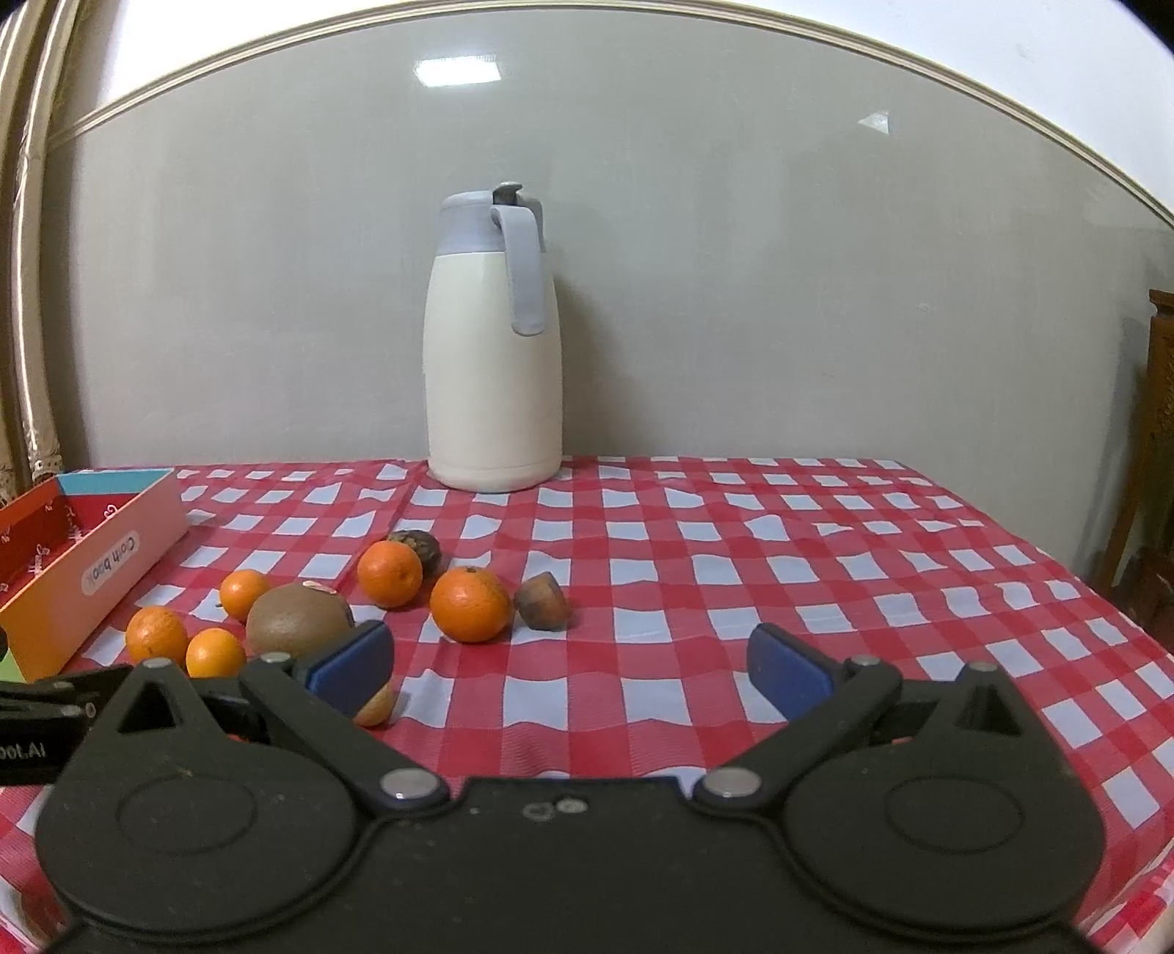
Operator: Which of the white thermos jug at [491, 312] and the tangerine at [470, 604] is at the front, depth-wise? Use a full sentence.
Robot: In the depth comparison of the white thermos jug at [491, 312] and the tangerine at [470, 604], the closer one is the tangerine.
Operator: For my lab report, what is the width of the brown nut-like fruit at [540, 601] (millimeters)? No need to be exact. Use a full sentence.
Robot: For the brown nut-like fruit at [540, 601], the width is 26 mm.
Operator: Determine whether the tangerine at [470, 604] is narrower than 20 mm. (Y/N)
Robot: N
